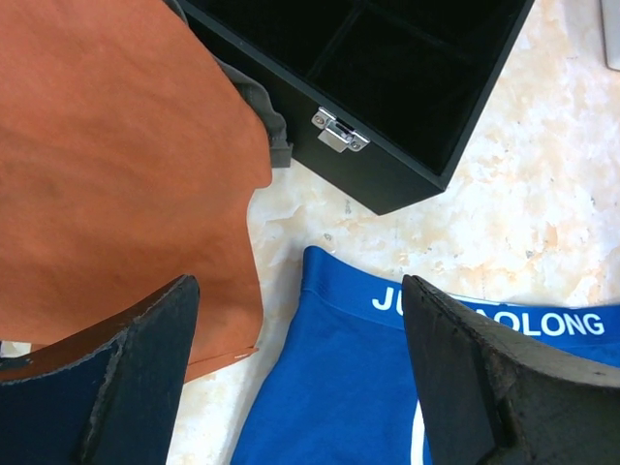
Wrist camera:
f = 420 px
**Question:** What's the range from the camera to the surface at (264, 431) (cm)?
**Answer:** 24.3

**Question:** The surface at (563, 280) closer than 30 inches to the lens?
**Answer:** Yes.

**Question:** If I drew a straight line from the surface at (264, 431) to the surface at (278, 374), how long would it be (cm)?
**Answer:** 3.3

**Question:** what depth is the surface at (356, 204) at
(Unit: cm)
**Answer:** 29.0

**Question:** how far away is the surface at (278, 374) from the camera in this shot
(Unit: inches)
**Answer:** 9.8

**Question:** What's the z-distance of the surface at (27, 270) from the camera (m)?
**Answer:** 0.174

